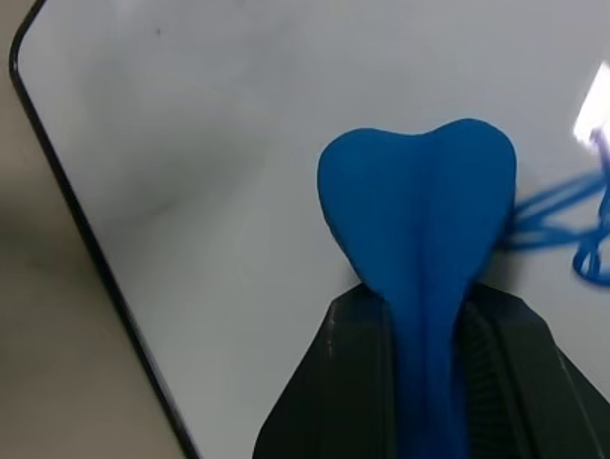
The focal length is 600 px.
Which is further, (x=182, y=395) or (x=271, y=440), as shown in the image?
(x=182, y=395)

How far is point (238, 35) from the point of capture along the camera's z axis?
0.149 m

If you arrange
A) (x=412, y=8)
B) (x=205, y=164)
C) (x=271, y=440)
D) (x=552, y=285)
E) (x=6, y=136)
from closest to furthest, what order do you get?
(x=271, y=440)
(x=552, y=285)
(x=412, y=8)
(x=205, y=164)
(x=6, y=136)

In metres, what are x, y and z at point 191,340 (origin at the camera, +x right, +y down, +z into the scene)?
(-0.027, 0.027, 0.145)

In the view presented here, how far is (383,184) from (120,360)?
9.3 cm

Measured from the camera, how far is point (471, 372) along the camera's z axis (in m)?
0.079

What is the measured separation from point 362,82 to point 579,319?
0.065 metres

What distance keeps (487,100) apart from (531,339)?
56 mm

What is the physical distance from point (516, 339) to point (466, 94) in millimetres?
59

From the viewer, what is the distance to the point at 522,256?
104mm

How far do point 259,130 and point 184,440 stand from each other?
2.99 inches

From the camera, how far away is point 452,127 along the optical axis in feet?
0.317

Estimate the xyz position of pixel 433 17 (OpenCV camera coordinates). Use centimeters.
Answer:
(2.6, -4.3, 12.0)

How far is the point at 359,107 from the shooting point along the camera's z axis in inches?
4.99

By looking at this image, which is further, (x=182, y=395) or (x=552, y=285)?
(x=182, y=395)

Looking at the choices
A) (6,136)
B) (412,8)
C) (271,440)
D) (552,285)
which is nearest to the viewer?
(271,440)

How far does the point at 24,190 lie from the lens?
0.181 m

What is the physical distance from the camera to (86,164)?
0.179 meters

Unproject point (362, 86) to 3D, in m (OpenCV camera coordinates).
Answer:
(0.013, -0.031, 0.127)

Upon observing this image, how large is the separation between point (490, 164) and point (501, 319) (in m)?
0.028

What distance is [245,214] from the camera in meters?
0.140

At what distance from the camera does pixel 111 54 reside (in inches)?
7.02

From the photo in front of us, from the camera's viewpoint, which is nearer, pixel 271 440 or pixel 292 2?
pixel 271 440
